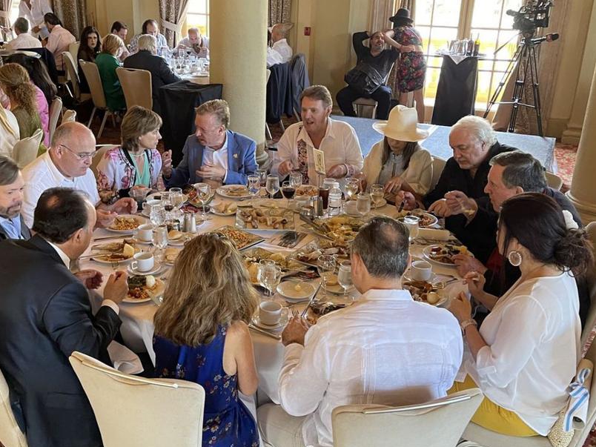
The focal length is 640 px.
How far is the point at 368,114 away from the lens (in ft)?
28.8

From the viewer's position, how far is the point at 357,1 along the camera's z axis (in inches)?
372

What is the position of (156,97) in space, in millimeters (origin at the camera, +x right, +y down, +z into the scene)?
(-1565, -1388, 7011)

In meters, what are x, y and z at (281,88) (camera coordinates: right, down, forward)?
(-0.22, -1.77, 8.44)

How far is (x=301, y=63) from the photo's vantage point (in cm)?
875

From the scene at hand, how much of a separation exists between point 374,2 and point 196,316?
8332 mm

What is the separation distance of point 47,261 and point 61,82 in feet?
26.3

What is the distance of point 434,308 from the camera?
187cm

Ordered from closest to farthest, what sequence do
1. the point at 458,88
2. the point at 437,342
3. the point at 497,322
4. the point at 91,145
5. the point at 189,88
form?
the point at 437,342 → the point at 497,322 → the point at 91,145 → the point at 189,88 → the point at 458,88

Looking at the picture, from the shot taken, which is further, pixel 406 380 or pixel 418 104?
pixel 418 104

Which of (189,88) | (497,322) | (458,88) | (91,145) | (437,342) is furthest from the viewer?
(458,88)

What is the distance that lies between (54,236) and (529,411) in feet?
5.58

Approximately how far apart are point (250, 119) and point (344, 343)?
368 cm

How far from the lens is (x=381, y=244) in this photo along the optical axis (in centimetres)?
189

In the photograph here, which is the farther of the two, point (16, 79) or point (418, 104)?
point (418, 104)

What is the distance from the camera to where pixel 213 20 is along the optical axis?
194 inches

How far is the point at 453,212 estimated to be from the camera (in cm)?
337

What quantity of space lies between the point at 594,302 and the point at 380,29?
24.5 ft

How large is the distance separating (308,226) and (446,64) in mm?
6069

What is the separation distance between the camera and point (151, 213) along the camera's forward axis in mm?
3017

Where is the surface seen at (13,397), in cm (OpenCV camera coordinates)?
(-96, 59, 211)

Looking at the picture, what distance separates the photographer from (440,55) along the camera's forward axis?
8879 mm
